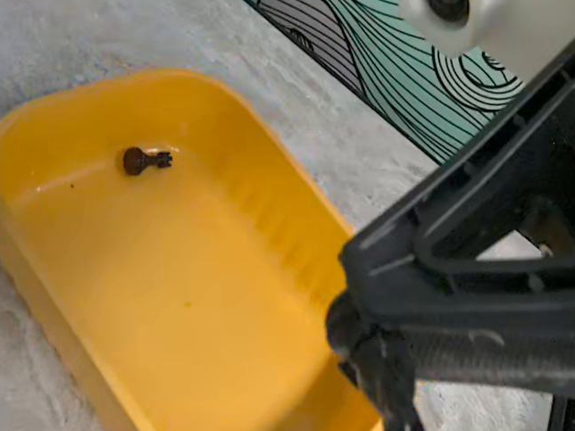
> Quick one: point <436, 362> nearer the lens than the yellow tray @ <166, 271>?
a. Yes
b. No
a
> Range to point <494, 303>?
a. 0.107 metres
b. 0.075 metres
a
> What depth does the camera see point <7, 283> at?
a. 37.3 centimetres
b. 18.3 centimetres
a
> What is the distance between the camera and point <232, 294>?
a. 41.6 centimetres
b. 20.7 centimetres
a
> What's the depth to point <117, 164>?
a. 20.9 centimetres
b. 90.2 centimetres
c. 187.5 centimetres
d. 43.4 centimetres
d
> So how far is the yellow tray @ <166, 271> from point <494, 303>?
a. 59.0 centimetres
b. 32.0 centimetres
b
